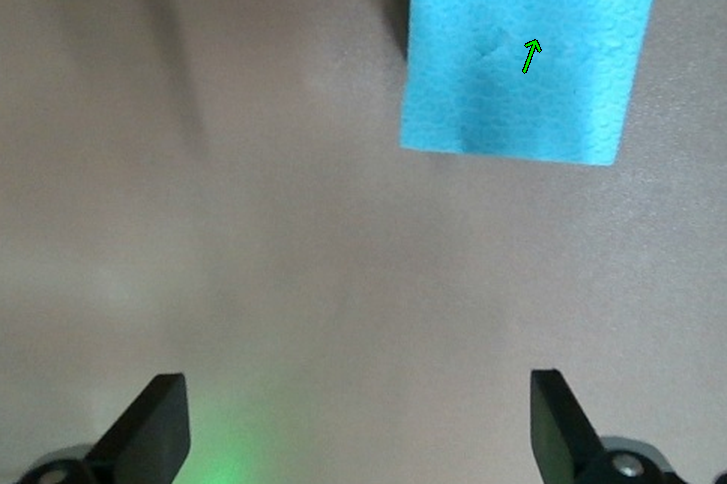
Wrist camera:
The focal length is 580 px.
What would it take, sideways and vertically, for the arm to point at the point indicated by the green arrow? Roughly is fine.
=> Right: 4 centimetres / up: 9 centimetres
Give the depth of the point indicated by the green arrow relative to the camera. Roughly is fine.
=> Roughly 14 centimetres
